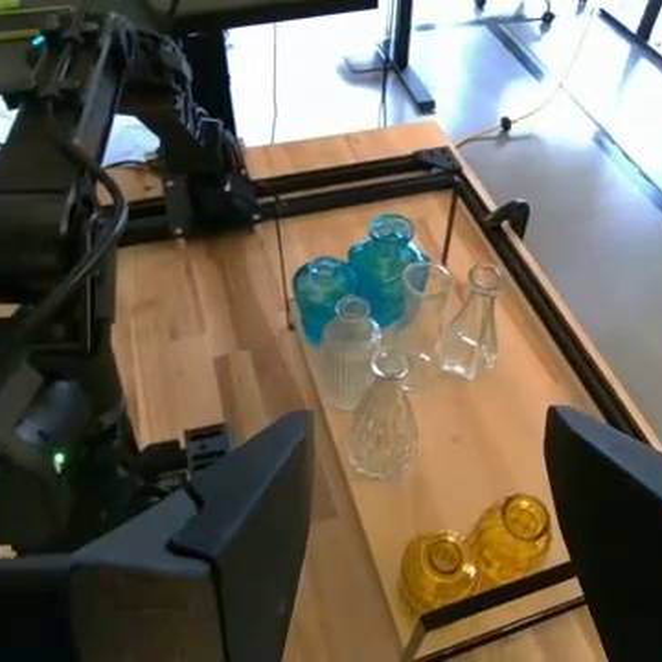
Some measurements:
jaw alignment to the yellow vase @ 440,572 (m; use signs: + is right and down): [0.035, 0.255]
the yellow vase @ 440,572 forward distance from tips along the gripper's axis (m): 0.242
